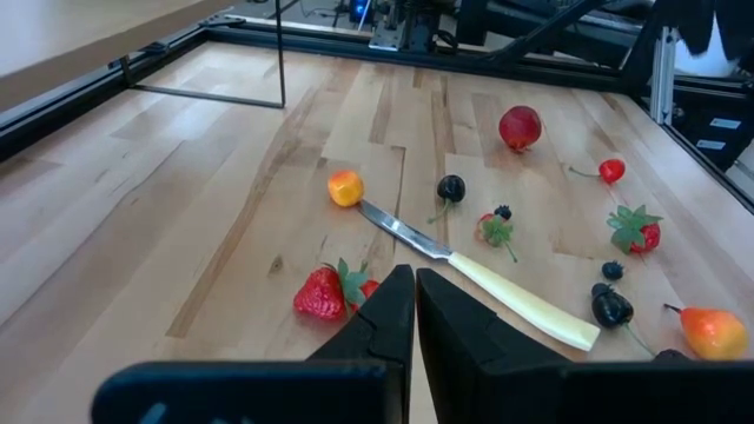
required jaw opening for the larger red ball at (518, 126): 47 millimeters
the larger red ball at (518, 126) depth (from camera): 428 millimeters
